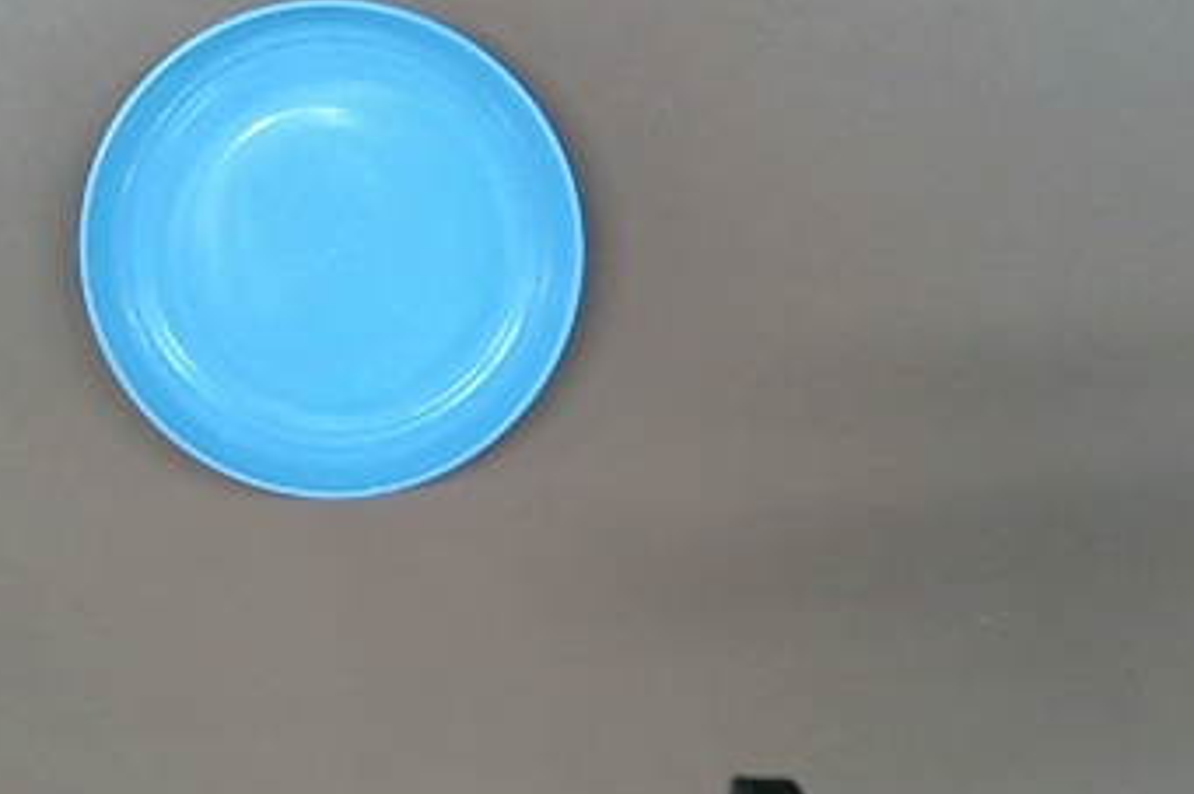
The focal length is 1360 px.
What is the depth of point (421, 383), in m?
0.56
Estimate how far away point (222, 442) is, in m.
0.56
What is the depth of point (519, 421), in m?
0.57
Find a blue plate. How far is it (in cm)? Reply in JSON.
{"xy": [330, 236], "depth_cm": 55.3}
